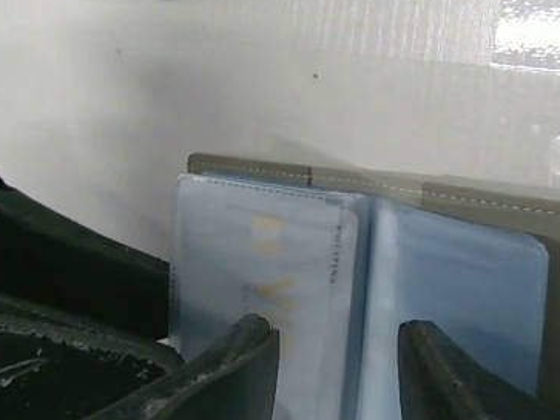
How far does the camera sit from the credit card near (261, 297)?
192 mm
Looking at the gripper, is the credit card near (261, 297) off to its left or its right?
left
